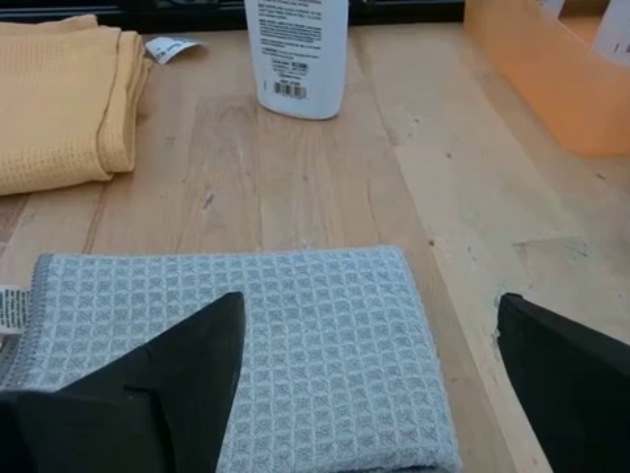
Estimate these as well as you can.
Quick check: how far is the white capped bottle at pixel (294, 55) from the surface at (179, 220)?
(1) 0.030 m (2) 0.137 m (3) 0.064 m (4) 0.291 m
Answer: 2
Quick check: how far is the surface at (381, 167) from the surface at (607, 347)?
(1) 0.223 m (2) 0.121 m (3) 0.411 m (4) 0.759 m
Answer: 1
Quick check: how far is the surface at (503, 65) from the surface at (513, 448)?
(1) 0.324 m (2) 0.131 m (3) 0.206 m
Answer: 1
Quick check: how far is the surface at (516, 243) from the surface at (164, 51)?
(1) 0.335 m (2) 0.229 m
Answer: 1
Estimate depth: the white capped bottle at pixel (294, 55).
(1) 0.292 m (2) 0.523 m (3) 0.937 m
Answer: 1
Depth of the surface at (513, 448) from the viewer?
(1) 0.101 m (2) 0.439 m (3) 0.269 m (4) 0.165 m
Answer: 4
Let me know the depth of the surface at (164, 51).
(1) 0.192 m (2) 0.385 m
Answer: 2
Which is more close to camera, the surface at (503, 65) or the surface at (516, 243)?
(1) the surface at (516, 243) (2) the surface at (503, 65)
Answer: 1
